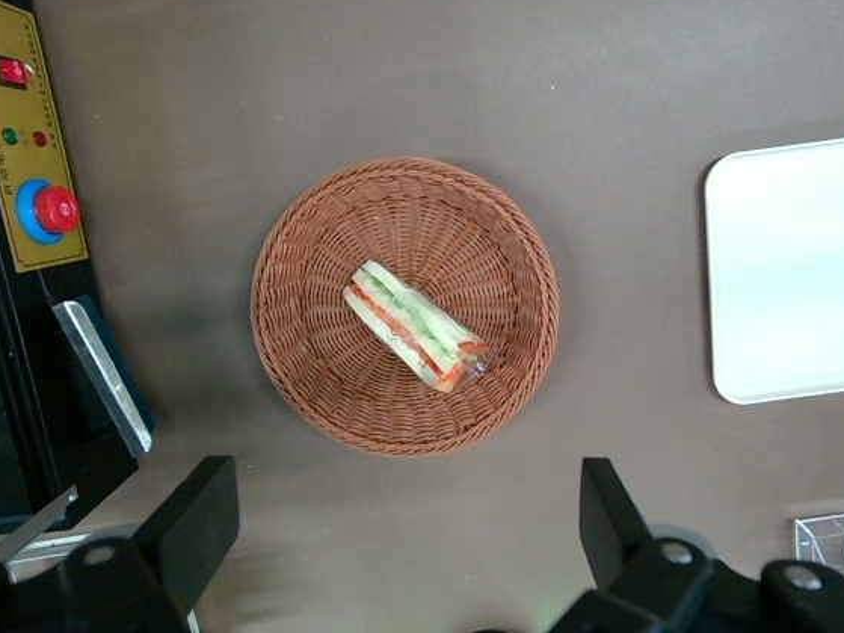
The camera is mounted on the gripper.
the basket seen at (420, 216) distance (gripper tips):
42.8 centimetres.
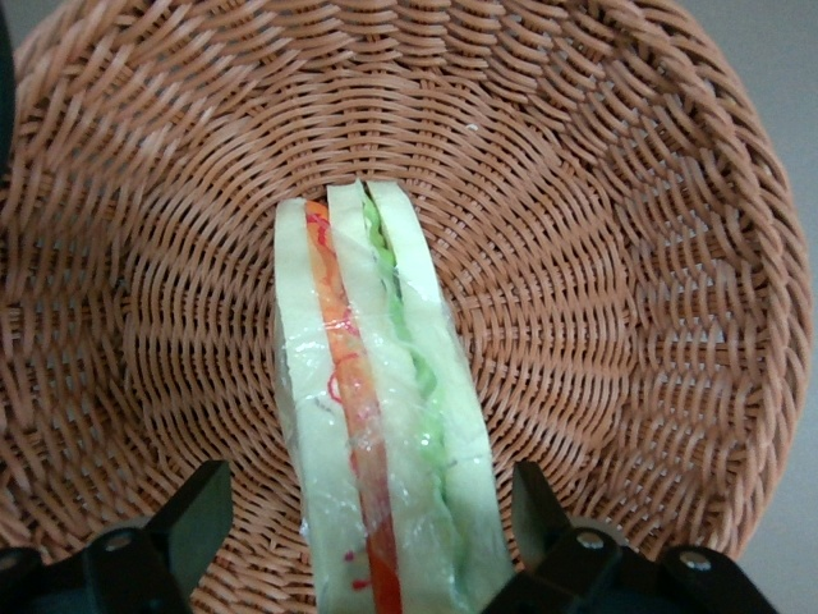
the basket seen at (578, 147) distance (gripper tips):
14.5 centimetres.
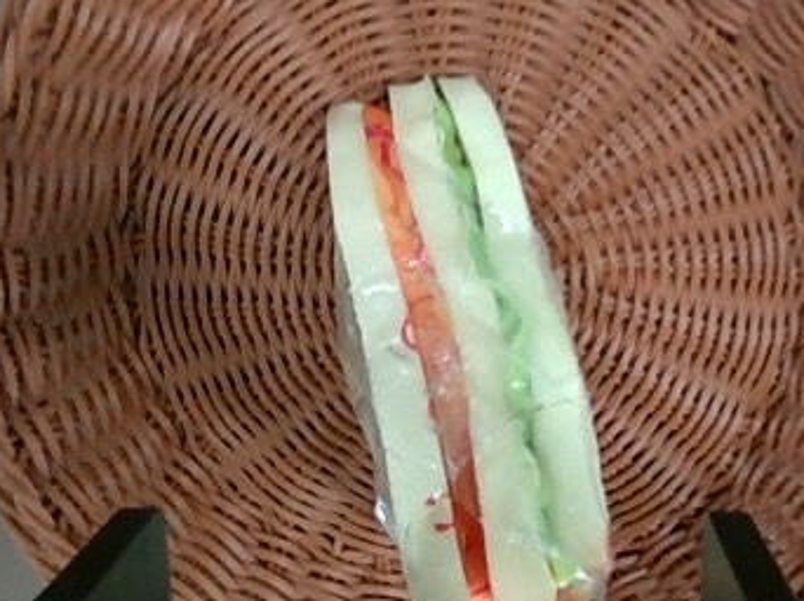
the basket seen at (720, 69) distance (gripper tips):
17.5 centimetres.
